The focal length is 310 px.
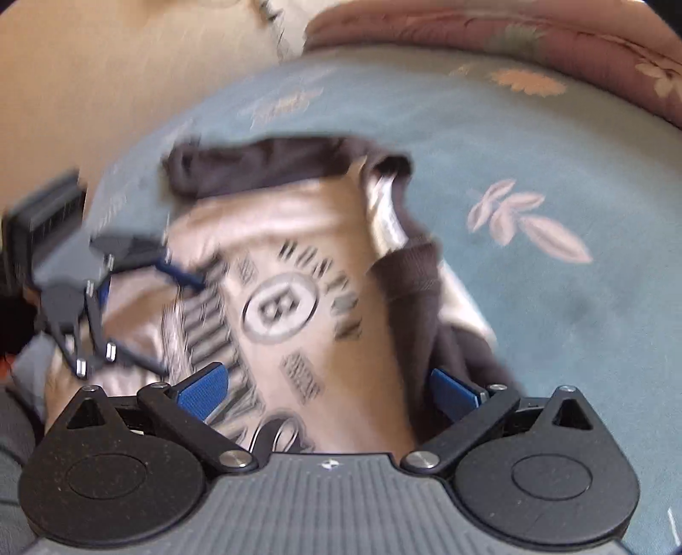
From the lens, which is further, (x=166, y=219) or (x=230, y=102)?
(x=230, y=102)

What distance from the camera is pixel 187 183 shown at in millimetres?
455

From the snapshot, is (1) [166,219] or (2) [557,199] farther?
(1) [166,219]

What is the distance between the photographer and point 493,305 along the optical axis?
0.188m

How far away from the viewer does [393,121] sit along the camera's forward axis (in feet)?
1.258

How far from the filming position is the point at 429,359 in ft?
0.513

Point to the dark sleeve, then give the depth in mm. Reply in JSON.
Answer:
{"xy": [460, 349], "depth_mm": 154}

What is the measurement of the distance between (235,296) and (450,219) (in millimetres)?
197

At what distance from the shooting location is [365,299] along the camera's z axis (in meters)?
0.227

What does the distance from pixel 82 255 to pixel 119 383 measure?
0.130 metres

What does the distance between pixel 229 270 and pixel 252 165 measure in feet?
0.653

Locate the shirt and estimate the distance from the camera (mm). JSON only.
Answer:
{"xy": [298, 222], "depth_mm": 308}

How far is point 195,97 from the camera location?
4.678 ft

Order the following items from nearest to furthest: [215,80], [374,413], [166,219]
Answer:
[374,413] → [166,219] → [215,80]

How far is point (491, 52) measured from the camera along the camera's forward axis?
0.495 metres

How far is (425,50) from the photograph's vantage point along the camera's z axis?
0.612 meters

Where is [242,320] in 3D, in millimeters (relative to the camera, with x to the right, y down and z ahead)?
(-72, 23, 254)

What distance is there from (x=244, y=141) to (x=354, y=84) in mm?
249

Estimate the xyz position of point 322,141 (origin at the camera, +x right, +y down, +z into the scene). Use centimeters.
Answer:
(-1.0, -19.8, 38.6)
